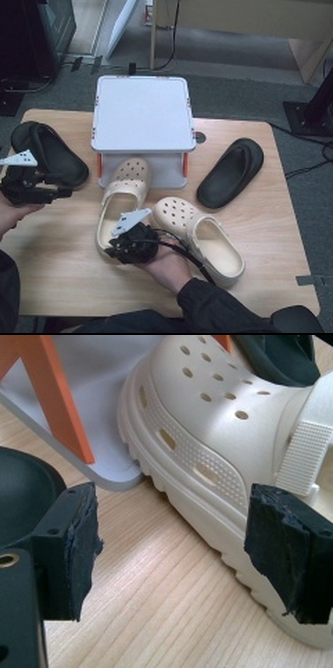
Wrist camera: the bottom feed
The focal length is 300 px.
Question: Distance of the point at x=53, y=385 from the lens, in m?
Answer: Looks like 0.188 m.

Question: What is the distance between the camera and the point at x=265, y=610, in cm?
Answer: About 21.0 cm.

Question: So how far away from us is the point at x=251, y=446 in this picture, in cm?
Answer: Looks like 18.4 cm.

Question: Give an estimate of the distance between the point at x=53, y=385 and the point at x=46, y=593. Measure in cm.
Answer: Estimated: 15.8 cm.

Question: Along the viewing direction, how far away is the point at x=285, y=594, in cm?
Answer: About 8.7 cm from the camera.

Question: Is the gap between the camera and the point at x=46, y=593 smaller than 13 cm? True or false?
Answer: true

